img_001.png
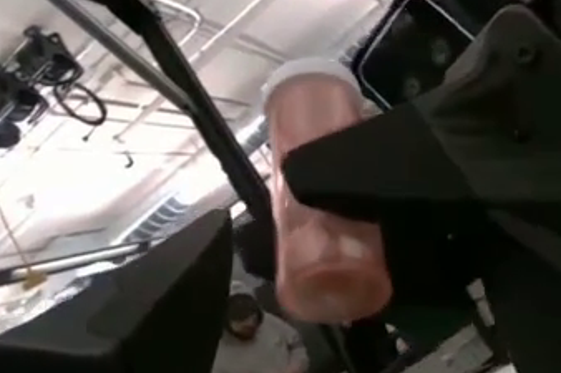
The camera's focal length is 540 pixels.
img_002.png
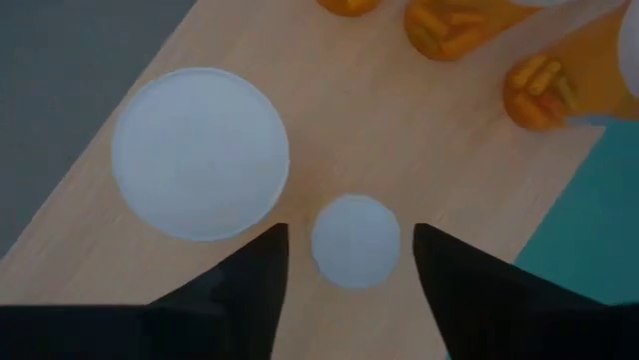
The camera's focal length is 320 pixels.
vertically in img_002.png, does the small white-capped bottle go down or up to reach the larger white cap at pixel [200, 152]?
up
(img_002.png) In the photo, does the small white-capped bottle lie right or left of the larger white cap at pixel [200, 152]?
right
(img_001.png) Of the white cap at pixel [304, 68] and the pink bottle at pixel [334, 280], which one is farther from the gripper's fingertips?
the white cap
